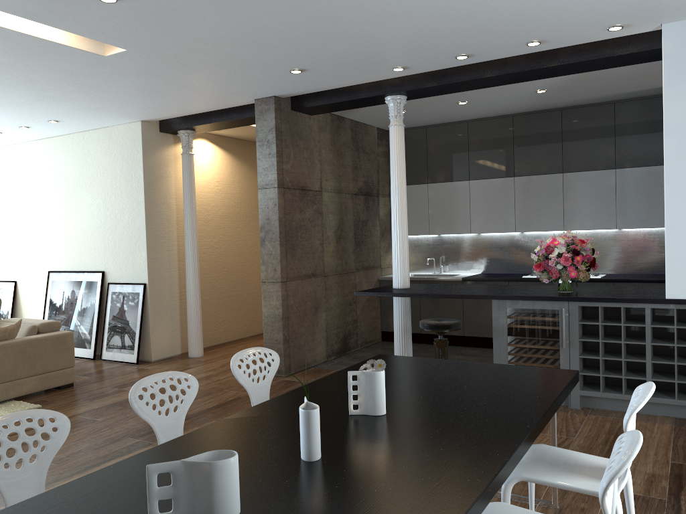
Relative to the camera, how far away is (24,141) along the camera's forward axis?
8.50 metres

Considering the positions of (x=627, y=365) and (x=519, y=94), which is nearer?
(x=627, y=365)

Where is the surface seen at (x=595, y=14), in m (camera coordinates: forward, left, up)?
(4.19, -1.78, 1.71)

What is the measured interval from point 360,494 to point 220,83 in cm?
477

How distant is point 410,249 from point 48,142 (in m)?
5.36

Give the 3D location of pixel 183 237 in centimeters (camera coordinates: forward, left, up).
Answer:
(789, 212, 26)

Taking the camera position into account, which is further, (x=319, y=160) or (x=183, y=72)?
(x=319, y=160)

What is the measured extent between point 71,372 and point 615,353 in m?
5.27

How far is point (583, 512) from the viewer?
10.2 ft

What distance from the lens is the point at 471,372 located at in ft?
10.5

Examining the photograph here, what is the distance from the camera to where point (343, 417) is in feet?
8.14

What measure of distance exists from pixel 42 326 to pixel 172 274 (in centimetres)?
187

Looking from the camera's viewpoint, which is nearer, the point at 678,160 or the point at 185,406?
the point at 185,406

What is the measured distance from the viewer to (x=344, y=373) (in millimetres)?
3296

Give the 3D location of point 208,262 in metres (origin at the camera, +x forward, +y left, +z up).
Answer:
(8.29, 1.88, -0.08)

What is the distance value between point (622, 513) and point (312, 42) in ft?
12.3

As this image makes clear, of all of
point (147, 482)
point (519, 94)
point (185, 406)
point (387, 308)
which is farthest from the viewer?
point (387, 308)

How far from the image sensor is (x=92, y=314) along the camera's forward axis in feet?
25.5

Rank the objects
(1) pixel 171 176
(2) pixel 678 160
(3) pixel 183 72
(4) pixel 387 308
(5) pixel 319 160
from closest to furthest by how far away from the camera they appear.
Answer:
(2) pixel 678 160 → (3) pixel 183 72 → (5) pixel 319 160 → (1) pixel 171 176 → (4) pixel 387 308

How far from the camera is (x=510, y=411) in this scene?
2.50 meters

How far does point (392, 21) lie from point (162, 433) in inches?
122

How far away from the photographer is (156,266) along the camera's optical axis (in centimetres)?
749

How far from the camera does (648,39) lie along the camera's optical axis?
4.73 metres
